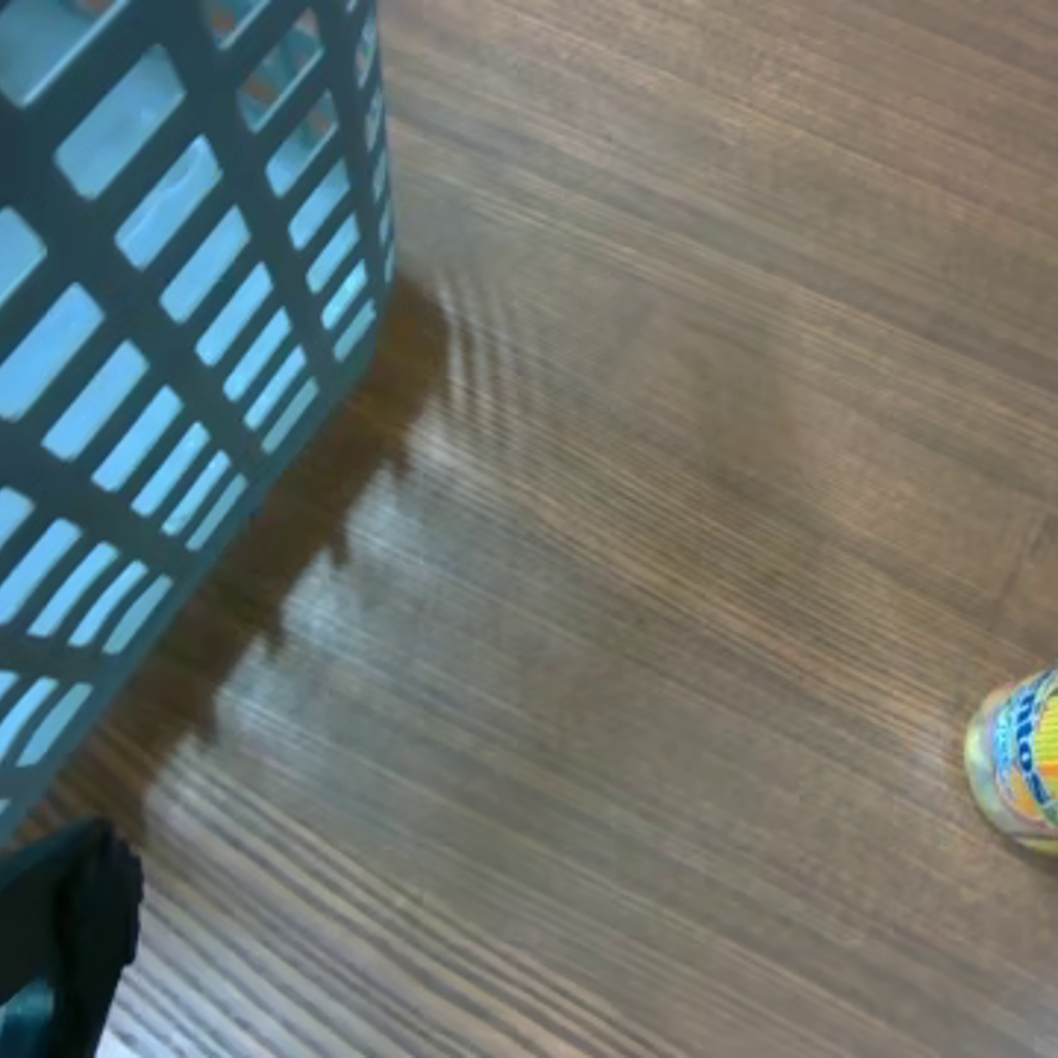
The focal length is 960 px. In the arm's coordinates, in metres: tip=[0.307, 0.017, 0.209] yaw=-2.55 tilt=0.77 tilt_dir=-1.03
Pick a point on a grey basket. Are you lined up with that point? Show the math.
Grey basket: pixel (33, 233)
Going straight down, the gripper lands at: (573, 845)
Error right in the image ≈ -0.090 m
Error up in the image ≈ 0.093 m
Image right, in the arm's axes = (cos(yaw), sin(yaw)) = (cos(-2.55), sin(-2.55)) = (-0.830, -0.558)
Image up, in the arm's axes = (-sin(yaw), cos(yaw)) = (0.558, -0.830)
Move = error right × image right + error up × image up = -0.090 × (-0.830, -0.558) + 0.093 × (0.558, -0.830) = (0.127, -0.027) m
Goal = tip + move = (0.307, 0.017) + (0.127, -0.027) = (0.434, -0.010) m
Distance to move = √(0.127² + (-0.027)²) = 0.130 m
Lined up (within 0.02 m)? 0.130 ≥ 0.02, so no
